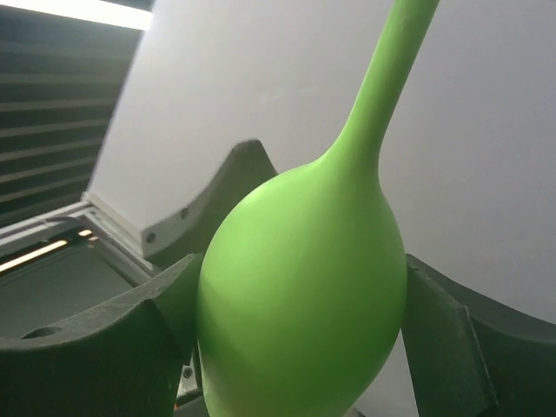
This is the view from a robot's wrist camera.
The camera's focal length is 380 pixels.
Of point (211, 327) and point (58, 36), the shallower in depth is point (211, 327).
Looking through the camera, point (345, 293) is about 0.098 metres away.
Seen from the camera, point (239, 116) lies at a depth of 0.543 metres.
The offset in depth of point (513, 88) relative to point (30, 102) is -1.603 metres.
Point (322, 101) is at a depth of 0.485 metres.
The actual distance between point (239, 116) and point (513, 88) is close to 0.351 metres.
